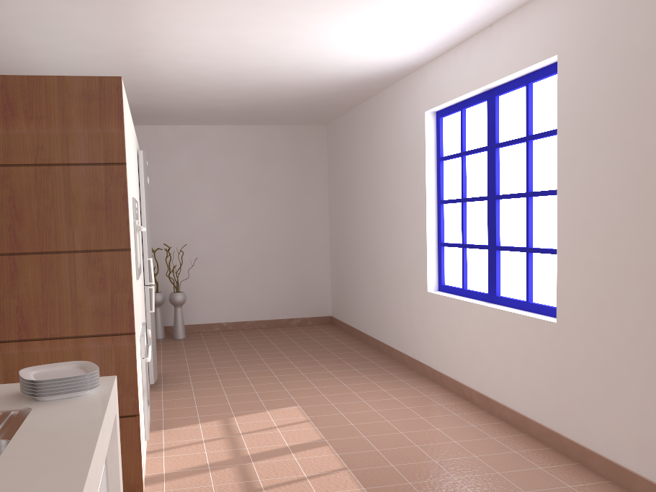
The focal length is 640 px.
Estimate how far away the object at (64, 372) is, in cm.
198.4
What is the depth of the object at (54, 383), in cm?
198.5
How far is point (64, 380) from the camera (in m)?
1.975
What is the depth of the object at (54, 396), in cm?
198.8
